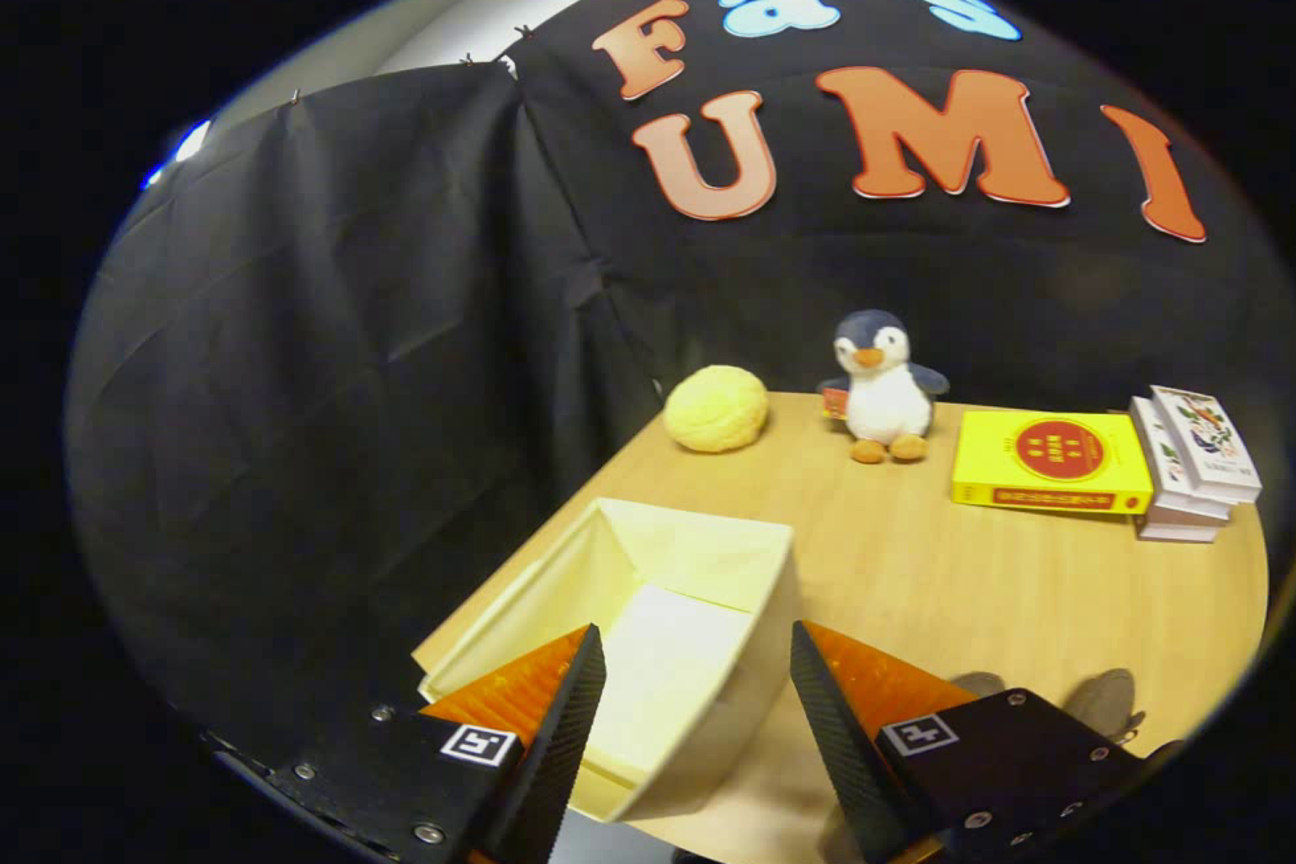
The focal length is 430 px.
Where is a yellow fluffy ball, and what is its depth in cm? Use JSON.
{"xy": [716, 409], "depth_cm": 65.9}
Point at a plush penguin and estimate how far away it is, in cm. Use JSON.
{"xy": [883, 387], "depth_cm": 55.2}
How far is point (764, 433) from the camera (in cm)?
72.6
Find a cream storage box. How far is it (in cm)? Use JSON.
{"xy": [741, 549], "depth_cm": 34.6}
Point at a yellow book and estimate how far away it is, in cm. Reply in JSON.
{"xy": [1053, 461], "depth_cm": 39.2}
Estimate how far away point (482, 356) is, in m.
0.926
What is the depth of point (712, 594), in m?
0.427
